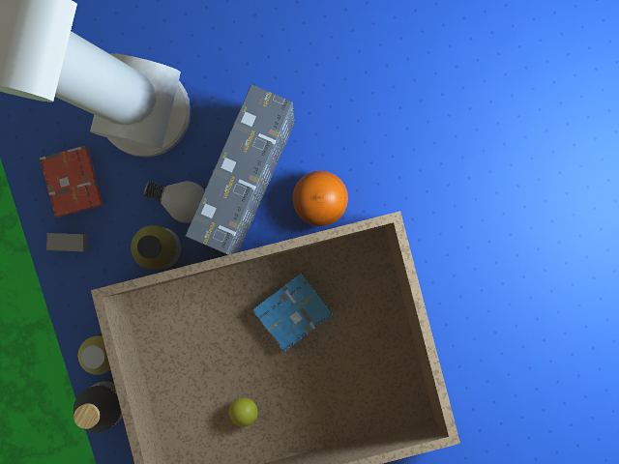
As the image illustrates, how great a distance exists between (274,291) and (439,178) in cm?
28.0

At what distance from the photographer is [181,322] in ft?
7.020

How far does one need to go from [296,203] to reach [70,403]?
113.4 cm

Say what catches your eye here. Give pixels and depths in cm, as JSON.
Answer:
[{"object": "box", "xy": [243, 171], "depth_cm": 186.6}, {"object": "block", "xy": [67, 242], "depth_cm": 210.7}]

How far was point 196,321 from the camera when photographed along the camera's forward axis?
7.020 ft

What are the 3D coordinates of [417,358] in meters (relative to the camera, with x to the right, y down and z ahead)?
(0.150, 0.176, 2.139)

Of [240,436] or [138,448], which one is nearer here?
[138,448]

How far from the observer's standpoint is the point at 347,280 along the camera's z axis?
7.026 ft

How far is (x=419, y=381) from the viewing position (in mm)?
2138

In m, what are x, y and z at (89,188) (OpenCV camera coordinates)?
(-0.303, -0.059, 2.119)

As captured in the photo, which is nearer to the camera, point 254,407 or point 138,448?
point 138,448

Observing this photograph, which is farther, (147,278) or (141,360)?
(141,360)

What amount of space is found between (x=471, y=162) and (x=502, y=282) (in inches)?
6.80

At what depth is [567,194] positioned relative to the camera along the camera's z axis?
7.046 feet

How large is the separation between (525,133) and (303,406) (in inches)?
19.32

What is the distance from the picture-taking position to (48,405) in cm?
305.8

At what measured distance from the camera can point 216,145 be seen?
7.049 feet

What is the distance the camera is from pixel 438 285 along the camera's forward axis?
84.43 inches
